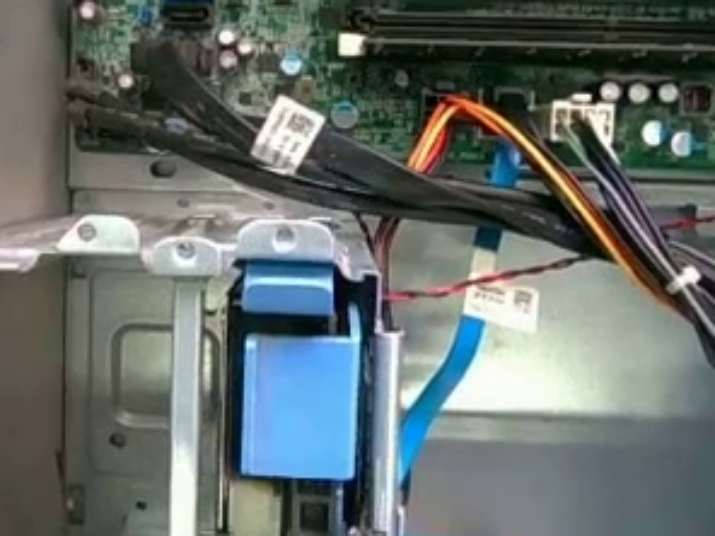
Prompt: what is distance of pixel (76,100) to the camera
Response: 27.6 centimeters

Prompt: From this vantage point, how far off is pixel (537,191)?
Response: 27.9 centimeters

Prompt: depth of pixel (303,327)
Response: 17.8 centimeters

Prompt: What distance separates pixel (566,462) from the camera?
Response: 34.4 centimeters

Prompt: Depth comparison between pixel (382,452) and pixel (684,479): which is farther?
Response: pixel (684,479)

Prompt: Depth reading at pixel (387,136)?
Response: 30.9 centimeters

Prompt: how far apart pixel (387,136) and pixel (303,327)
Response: 14.3 centimeters

